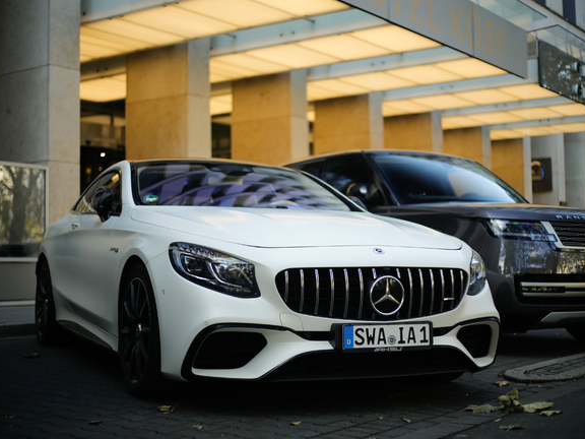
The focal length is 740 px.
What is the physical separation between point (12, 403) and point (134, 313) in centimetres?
90

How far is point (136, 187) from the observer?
5110 millimetres

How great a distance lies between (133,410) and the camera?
13.6 ft

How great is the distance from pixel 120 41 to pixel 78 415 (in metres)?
14.3

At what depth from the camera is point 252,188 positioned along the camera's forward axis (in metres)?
5.37

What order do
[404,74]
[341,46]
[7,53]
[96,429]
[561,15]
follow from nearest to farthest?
[96,429] < [7,53] < [341,46] < [404,74] < [561,15]

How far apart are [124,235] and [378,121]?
20301 millimetres

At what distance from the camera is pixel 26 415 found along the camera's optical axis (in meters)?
4.10

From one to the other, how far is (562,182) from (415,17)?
1127 inches

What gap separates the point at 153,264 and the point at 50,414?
1014 mm

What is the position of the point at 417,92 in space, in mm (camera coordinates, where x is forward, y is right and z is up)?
(24300, 4099, 4132)

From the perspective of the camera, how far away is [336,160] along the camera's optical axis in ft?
26.1

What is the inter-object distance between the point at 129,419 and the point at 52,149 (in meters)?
9.83

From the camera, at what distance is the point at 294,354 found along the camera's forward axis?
12.1ft

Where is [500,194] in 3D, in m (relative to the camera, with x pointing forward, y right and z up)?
(7.45, 2.08, 0.25)

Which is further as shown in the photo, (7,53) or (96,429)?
(7,53)

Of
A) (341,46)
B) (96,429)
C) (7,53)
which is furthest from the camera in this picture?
(341,46)

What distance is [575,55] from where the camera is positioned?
24.4 metres

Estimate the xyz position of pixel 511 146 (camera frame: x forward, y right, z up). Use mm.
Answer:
(35855, 10568, 3507)

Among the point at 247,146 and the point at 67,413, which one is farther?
the point at 247,146

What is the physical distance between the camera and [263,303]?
12.3 feet

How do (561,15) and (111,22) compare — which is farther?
(561,15)

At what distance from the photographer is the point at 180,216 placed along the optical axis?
4.38 metres
